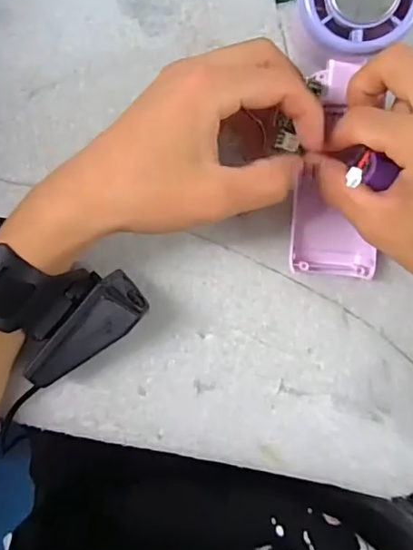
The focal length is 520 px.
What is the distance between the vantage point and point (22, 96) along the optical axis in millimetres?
297

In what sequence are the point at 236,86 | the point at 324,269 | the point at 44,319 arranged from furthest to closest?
the point at 324,269, the point at 44,319, the point at 236,86

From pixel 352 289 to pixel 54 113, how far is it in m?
0.198

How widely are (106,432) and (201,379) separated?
0.204 feet

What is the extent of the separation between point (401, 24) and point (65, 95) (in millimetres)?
184

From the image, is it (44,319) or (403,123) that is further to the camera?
(44,319)

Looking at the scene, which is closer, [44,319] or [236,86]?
[236,86]

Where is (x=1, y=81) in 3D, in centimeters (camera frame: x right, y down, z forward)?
(-12.6, -11.8, 29.6)

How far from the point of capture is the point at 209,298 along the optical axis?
0.975 feet

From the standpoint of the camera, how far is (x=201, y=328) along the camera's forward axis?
0.981 feet

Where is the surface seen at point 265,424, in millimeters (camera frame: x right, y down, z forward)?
(30, 78, 299)

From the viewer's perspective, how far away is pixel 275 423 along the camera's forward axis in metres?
0.299

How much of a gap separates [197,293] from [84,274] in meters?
0.067

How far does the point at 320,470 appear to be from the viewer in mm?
299

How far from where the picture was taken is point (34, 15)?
0.293 m

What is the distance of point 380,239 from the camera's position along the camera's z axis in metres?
0.248

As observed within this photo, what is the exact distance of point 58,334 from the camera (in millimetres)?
263

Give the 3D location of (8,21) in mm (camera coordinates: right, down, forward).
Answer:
(-122, -157, 294)

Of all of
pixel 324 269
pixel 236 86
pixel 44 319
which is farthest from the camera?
pixel 324 269

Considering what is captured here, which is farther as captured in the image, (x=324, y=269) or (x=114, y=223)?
(x=324, y=269)

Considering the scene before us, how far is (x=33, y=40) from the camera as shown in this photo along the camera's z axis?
0.964ft

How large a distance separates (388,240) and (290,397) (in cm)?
10.3

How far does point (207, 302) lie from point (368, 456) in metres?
0.113
